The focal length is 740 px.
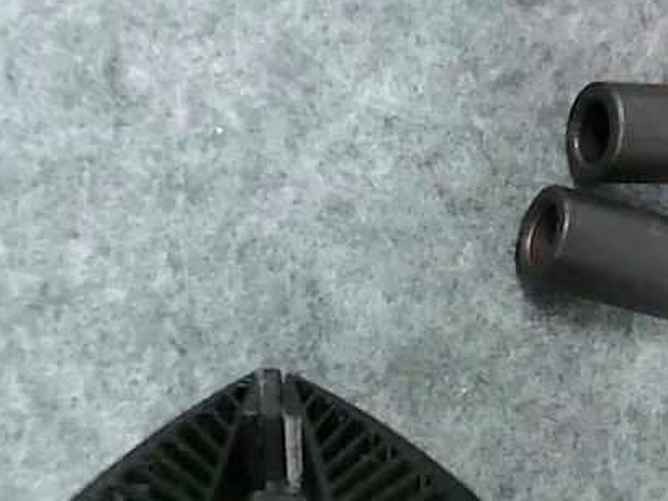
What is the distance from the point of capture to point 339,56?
153 mm

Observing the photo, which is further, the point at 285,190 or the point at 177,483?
the point at 285,190

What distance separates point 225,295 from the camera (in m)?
0.145

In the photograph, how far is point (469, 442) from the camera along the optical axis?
0.483 ft

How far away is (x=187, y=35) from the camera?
0.150 m

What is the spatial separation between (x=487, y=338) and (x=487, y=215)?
2.5 centimetres

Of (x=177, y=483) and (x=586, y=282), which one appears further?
(x=586, y=282)

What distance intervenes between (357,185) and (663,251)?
0.058 metres

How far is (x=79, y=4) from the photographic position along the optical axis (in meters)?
0.148

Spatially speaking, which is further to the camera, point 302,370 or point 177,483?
point 302,370

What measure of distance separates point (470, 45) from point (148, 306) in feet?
0.278

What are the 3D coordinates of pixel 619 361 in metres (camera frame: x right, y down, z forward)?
(0.058, 0.022, 0.153)

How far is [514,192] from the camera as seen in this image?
0.506 ft

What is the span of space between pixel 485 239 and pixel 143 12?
0.271 feet

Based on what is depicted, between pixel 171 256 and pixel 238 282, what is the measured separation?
14mm

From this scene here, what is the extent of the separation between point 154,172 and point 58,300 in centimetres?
3.1

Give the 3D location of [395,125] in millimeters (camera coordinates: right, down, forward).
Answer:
(12, -26, 153)

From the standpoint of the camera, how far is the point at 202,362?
5.62 inches

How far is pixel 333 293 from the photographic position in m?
0.147

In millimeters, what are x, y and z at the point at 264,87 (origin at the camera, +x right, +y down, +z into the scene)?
(-14, -33, 151)

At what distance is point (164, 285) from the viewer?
144 mm
